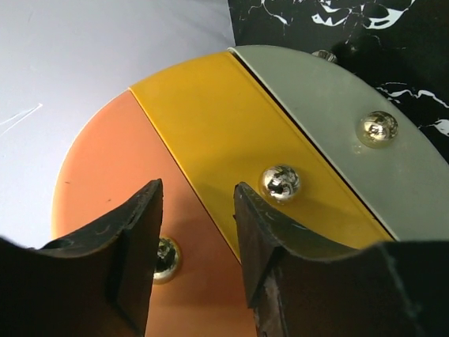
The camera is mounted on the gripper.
how much further does the gripper need to advance to be level with the round white-and-orange drawer box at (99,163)
Answer: 2.2 cm.
From the wrist camera view, is the round white-and-orange drawer box on the gripper's left side?
A) No
B) Yes
Answer: B
What is the separation between the fingertips and the shiny metal knob?
A) 1.8 cm
B) 6.4 cm
C) 3.4 cm
Answer: C
